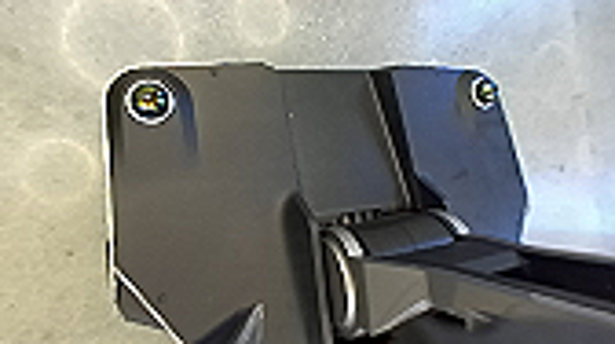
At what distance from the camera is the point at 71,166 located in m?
0.64

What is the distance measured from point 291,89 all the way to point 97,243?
0.48 m

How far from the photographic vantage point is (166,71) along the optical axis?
423 millimetres

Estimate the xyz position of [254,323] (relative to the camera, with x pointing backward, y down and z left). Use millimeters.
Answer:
(-111, 51, 18)

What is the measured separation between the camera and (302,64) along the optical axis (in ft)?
2.65

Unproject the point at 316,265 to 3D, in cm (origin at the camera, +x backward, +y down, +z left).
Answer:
(-38.9, 10.9, -1.1)

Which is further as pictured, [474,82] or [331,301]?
[474,82]

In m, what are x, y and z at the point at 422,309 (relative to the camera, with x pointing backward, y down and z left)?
(-0.304, 0.126, -0.106)

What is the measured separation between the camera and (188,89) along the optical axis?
42.8 cm

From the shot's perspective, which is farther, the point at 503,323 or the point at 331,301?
the point at 331,301

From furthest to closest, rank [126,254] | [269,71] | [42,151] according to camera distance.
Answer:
[42,151], [269,71], [126,254]

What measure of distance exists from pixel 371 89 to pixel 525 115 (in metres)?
0.77

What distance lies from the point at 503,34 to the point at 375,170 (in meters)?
0.86

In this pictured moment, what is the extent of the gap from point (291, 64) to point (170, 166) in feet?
1.59

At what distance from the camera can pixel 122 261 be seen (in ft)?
1.23

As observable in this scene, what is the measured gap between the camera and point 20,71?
61.6 centimetres

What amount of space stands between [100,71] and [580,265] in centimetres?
79.1

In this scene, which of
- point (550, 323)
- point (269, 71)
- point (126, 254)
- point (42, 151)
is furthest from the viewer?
point (42, 151)

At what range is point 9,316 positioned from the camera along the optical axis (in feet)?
1.95

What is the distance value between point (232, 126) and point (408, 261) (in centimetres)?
27.2

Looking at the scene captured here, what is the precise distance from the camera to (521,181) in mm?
595

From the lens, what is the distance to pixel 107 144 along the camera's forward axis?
1.279 ft
